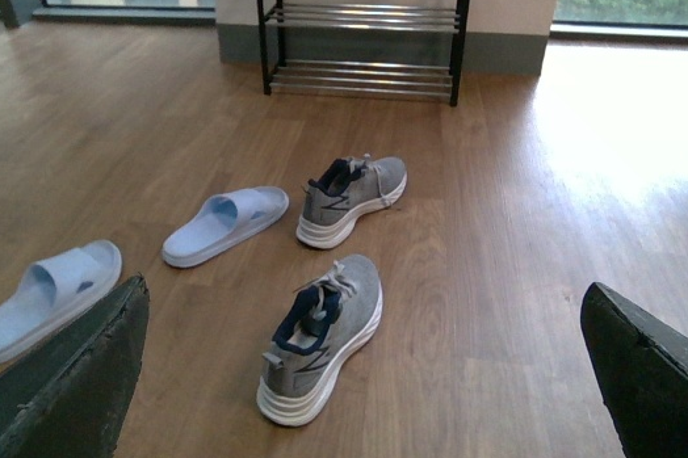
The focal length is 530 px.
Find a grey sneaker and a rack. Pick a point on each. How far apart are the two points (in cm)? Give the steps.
Grey sneaker: at (332, 319), depth ≈ 62.3 cm
Rack: at (385, 79), depth ≈ 150.3 cm
Offset across the image ≈ 48.2 cm
Depth offset = 150.3 - 62.3 = 88.0 cm
Distance = √(offset across the image² + depth offset²) = √(48.2² + 88.0²) = 100.3 cm
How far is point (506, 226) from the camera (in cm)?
92.1
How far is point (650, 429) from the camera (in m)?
0.080
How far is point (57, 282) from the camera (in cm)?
74.0
